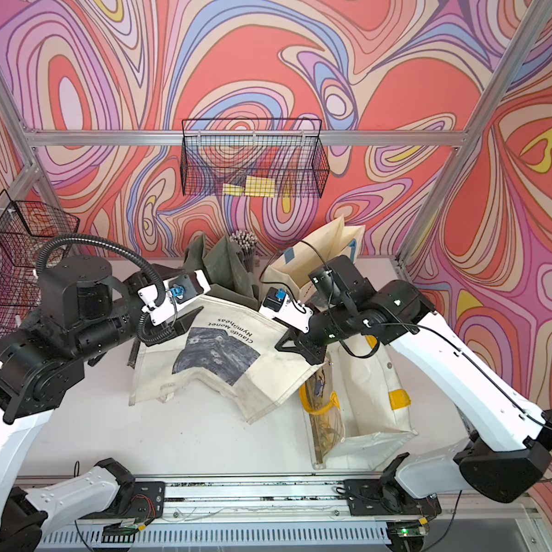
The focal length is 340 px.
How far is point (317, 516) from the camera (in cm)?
73.8
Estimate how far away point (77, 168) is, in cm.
99.3
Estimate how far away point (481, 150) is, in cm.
89.4
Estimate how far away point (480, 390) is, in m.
0.415
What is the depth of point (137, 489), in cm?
75.4
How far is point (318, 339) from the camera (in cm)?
57.6
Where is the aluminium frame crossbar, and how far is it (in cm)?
(187, 139), 89.7 cm
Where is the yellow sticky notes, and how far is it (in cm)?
(256, 186), 93.7 cm
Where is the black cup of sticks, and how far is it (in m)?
(244, 241), 1.019 m
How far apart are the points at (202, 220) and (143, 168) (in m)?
0.254
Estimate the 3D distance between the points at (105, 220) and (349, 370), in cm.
88.8
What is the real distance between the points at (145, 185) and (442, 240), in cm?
94.3
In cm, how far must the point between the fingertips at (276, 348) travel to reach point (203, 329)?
15.2
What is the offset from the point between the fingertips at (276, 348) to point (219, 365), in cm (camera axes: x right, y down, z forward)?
-11.6, 5.5, 10.4
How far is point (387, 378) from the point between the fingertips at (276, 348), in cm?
26.3
